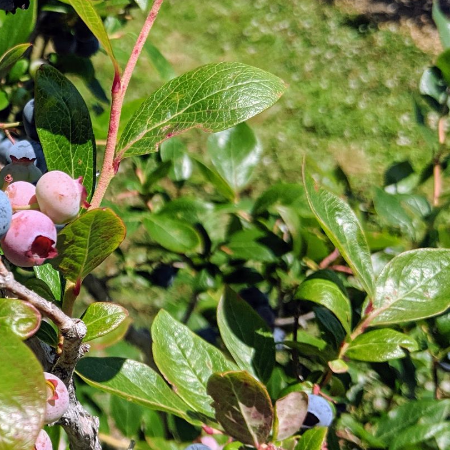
Q1. Can you estimate how wide the pink unripe blueberry seen at x=30, y=239 actually is?
A1. ~0.5 inches

Q2. How far away does the pink unripe blueberry seen at x=30, y=239 sit from the point where this was shot?
A2. ~9.3 inches

